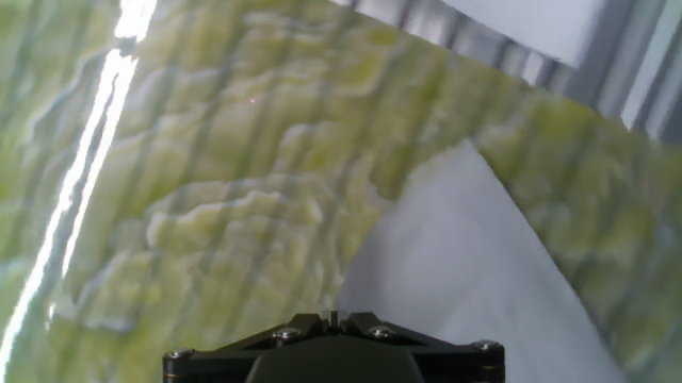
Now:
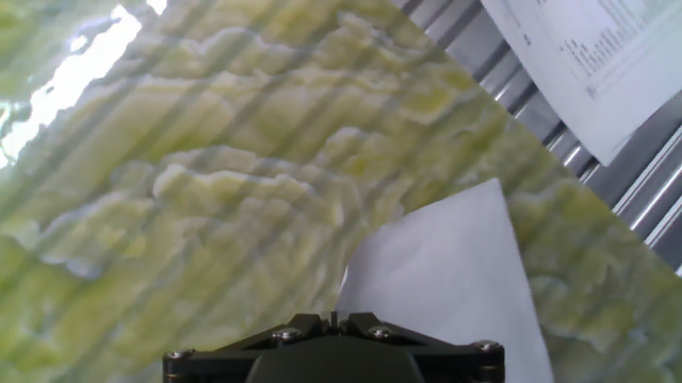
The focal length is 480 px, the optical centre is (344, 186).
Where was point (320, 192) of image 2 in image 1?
[291, 196]
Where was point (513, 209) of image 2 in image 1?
[485, 147]
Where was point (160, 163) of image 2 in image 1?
[144, 216]
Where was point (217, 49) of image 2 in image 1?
[151, 96]
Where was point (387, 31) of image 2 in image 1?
[295, 15]
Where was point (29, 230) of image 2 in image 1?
[66, 305]
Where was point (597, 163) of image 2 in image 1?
[562, 65]
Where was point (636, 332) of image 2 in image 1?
[661, 231]
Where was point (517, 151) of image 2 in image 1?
[471, 87]
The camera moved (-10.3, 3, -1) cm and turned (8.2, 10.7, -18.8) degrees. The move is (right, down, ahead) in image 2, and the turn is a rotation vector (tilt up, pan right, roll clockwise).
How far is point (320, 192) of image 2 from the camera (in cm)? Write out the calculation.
Match in image 1: (291, 196)
Lens distortion: small
Without the rotation = (291, 196) rotated by (-8.2, -10.7, 18.8) degrees = (186, 232)
Disparity in x = 186 - 320 = -134 px
Pixels from centre = 186 - 344 = -158 px
Depth = (focal length * move right - pixels from centre * move ahead) / disparity = (480 * (-10.3) - (-158) * (-1)) / (-134) = (-4944 - 158) / (-134) = -5102 / (-134) = 38.1 cm
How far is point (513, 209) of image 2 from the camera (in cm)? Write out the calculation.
Match in image 1: (485, 147)
Lens distortion: small
Without the rotation = (485, 147) rotated by (-8.2, -10.7, 18.8) degrees = (387, 247)
Disparity in x = 387 - 513 = -126 px
Pixels from centre = 387 - 344 = 43 px
Depth = (focal length * move right - pixels from centre * move ahead) / disparity = (480 * (-10.3) - 43 * (-1)) / (-126) = (-4944 - (-43)) / (-126) = -4901 / (-126) = 38.9 cm
